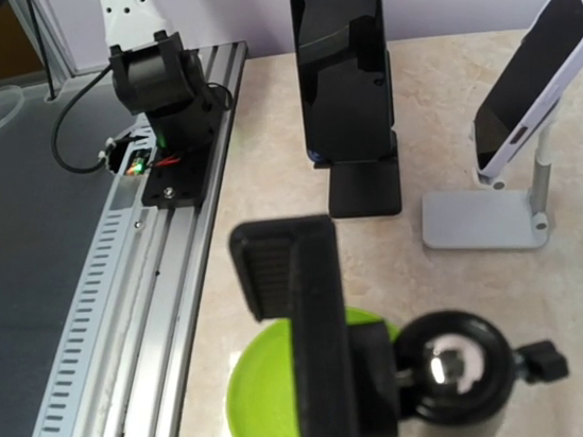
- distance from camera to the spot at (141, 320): 19 inches.
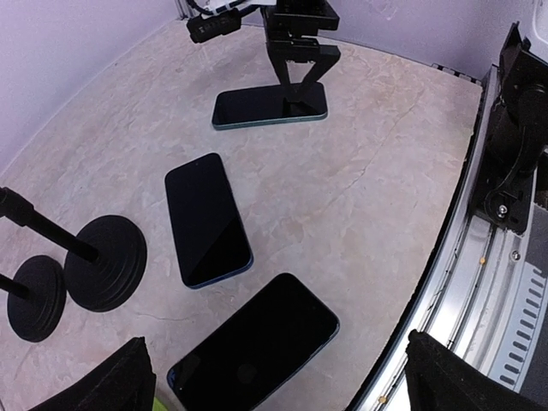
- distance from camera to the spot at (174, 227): 12 inches.
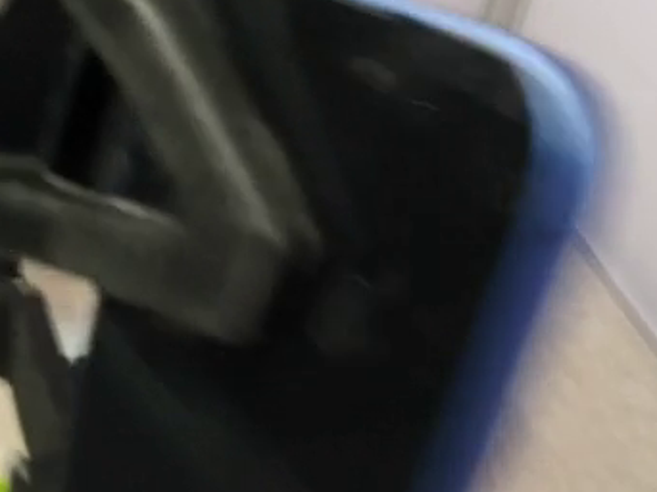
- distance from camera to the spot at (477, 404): 4 inches.
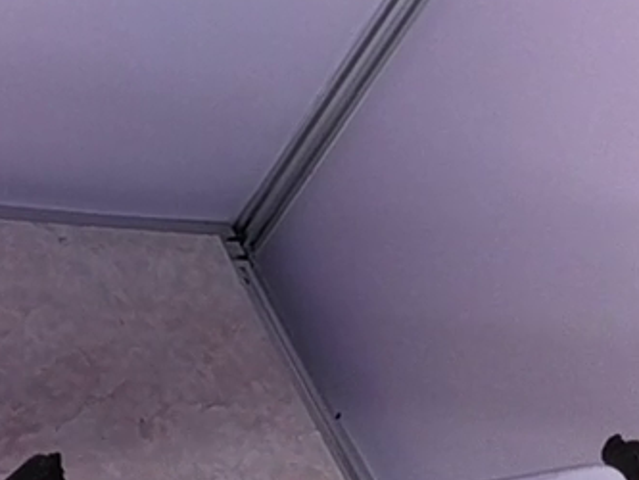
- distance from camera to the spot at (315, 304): 31 inches.
